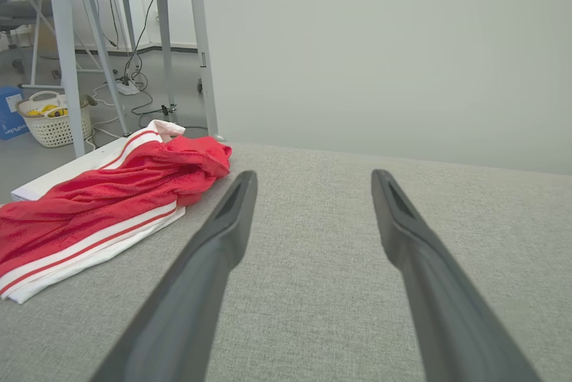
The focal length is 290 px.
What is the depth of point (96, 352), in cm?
19.9
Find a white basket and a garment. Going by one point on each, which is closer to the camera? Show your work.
White basket: at (50, 127), depth: about 115.1 cm
Garment: at (55, 234), depth: about 26.7 cm
Compare the depths: 26.7 < 115.1
Closer to the camera: garment
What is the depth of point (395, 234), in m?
0.079
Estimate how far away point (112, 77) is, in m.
1.210
